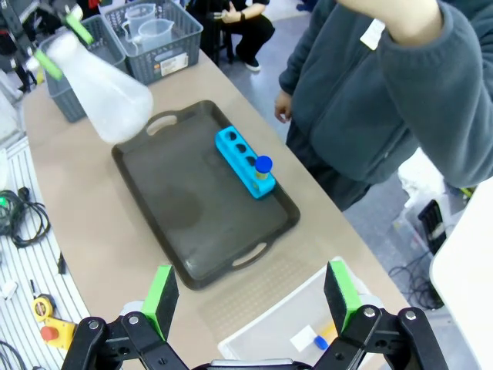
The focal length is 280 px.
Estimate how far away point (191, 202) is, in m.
0.602
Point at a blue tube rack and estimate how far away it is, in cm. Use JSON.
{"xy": [235, 149], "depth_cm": 61.9}
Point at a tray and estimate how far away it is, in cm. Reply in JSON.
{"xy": [206, 221], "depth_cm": 59.0}
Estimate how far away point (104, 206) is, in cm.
58.0
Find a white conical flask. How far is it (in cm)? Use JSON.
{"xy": [115, 100], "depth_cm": 27.0}
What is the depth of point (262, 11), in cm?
158.8
